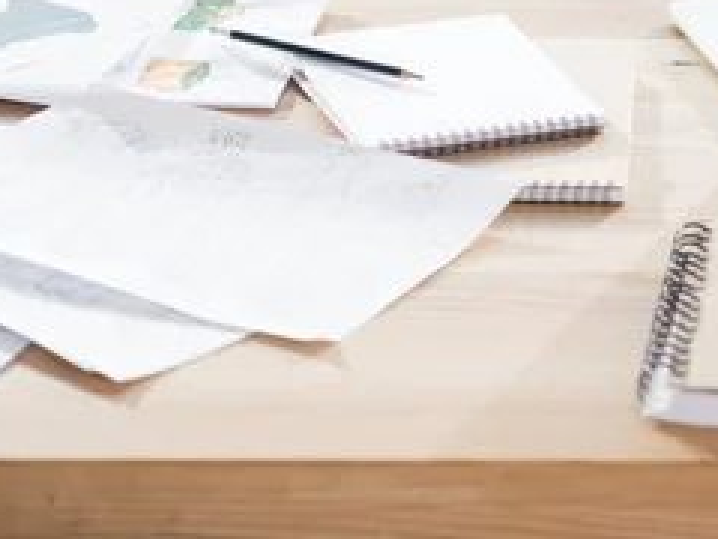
Input: Give me the direct distance from the white spiral notebook at (450, 88) to the pencil at (318, 52). In cm, please. Return JSON.
Output: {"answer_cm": 8}
